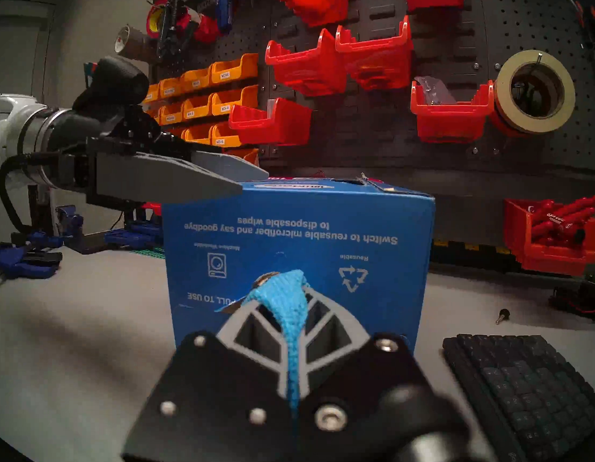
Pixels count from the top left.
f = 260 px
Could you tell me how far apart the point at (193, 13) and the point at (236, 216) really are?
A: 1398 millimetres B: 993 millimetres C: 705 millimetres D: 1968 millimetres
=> C
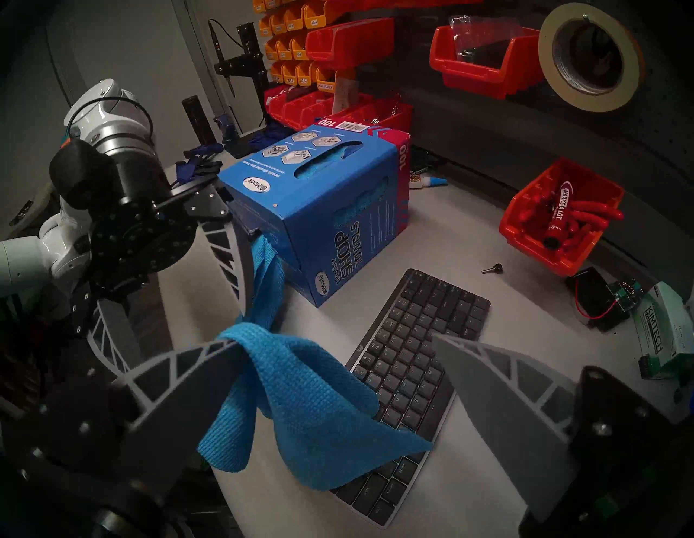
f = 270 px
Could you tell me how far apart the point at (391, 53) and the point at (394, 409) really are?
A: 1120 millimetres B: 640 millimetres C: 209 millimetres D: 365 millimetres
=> B
